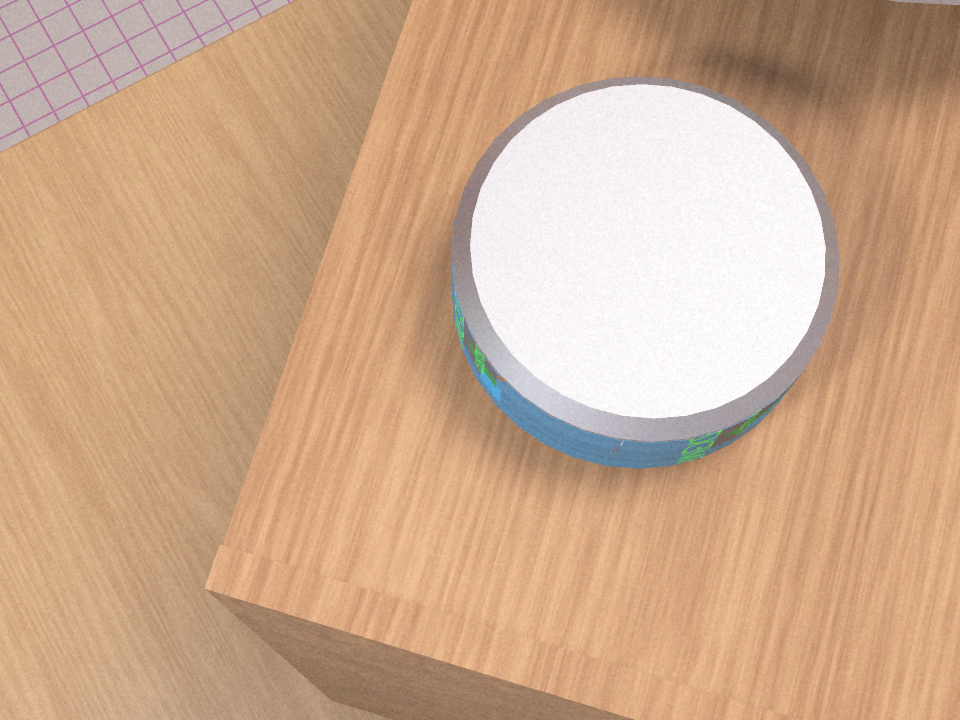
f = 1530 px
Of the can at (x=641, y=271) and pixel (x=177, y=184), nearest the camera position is the can at (x=641, y=271).
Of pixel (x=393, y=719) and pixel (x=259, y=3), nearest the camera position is pixel (x=393, y=719).
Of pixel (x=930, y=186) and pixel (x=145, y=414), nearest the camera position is pixel (x=930, y=186).
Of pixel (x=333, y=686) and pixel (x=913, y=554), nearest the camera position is pixel (x=913, y=554).
